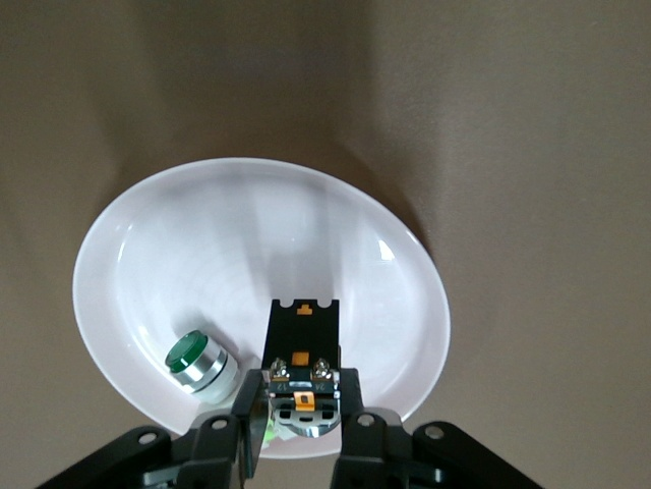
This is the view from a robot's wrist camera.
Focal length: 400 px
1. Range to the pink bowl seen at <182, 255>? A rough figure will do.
7 inches.
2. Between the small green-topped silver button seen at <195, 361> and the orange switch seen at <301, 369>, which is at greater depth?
The small green-topped silver button.
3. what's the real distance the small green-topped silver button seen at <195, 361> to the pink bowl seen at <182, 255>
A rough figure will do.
2 inches.
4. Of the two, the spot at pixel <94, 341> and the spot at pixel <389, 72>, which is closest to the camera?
The spot at pixel <389, 72>.
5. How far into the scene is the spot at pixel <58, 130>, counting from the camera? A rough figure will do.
6 inches.
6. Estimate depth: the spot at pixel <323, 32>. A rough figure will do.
6 inches.
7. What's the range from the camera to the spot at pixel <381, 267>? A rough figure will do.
7 inches.
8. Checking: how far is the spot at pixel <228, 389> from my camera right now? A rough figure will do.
8 inches.
